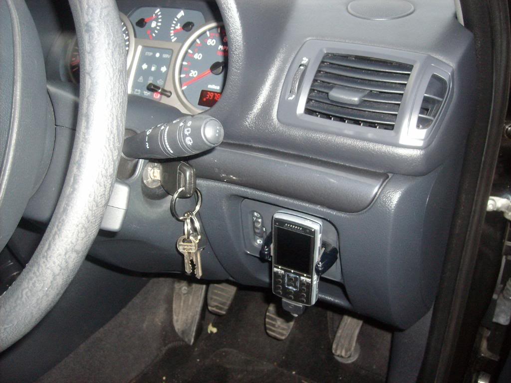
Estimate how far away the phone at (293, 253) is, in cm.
55.8
